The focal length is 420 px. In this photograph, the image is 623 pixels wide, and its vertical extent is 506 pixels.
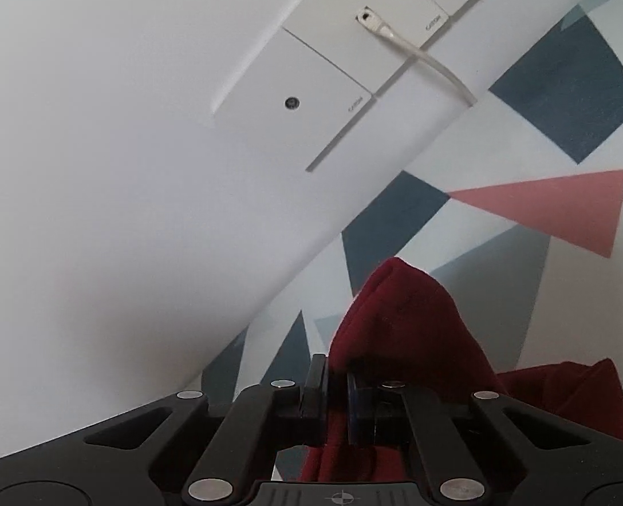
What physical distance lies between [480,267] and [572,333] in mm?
77

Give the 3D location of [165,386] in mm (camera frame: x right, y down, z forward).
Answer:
(-201, 182, 547)

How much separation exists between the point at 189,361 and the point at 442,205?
0.367m

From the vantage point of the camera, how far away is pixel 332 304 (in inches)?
13.90

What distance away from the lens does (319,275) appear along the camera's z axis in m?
0.387

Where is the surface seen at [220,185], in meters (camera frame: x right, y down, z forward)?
(-0.077, -0.057, 0.355)

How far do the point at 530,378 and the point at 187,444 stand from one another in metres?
0.159

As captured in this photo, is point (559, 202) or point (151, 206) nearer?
point (559, 202)

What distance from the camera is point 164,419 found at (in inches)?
3.20

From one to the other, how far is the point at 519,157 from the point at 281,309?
0.259 m

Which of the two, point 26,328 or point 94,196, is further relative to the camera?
point 26,328

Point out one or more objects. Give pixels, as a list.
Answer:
- red garment (414, 321)

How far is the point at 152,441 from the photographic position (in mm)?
68

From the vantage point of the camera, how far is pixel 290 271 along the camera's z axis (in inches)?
16.71

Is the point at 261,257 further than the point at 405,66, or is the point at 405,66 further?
the point at 261,257

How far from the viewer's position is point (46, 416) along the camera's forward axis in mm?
605

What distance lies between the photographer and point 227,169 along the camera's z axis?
0.345 metres

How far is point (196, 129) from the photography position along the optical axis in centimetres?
31.9
